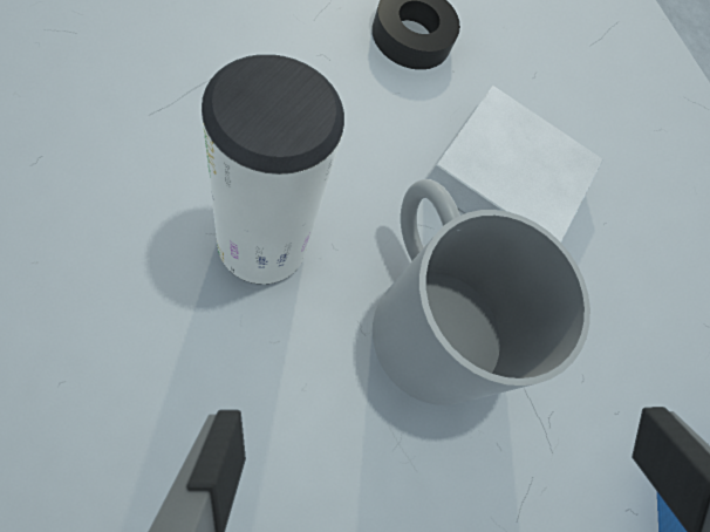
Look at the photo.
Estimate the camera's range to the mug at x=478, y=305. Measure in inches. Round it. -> About 13 in
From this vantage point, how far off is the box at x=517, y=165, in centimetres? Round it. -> About 34 cm
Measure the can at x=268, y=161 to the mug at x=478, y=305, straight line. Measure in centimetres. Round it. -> About 19 cm
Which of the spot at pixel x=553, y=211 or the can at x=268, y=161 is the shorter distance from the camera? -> The can at x=268, y=161
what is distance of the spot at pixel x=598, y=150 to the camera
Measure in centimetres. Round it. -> About 39 cm
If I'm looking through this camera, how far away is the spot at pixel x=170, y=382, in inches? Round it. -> About 11 in
